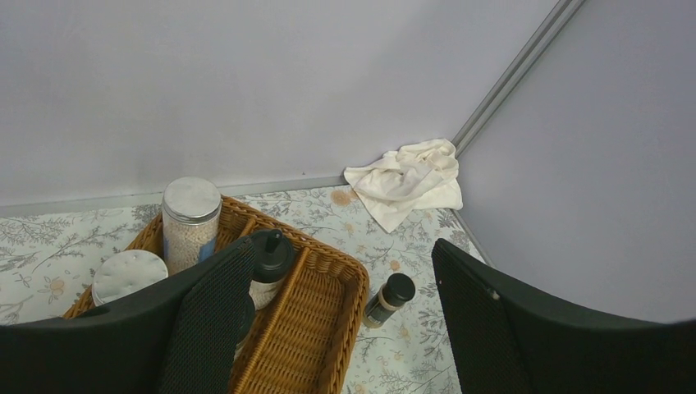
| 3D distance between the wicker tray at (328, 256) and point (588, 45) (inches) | 21.8 |
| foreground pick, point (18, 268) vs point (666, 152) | point (18, 268) |
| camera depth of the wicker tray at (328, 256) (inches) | 20.4 |
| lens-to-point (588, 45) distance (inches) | 23.0 |
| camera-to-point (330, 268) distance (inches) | 21.2 |
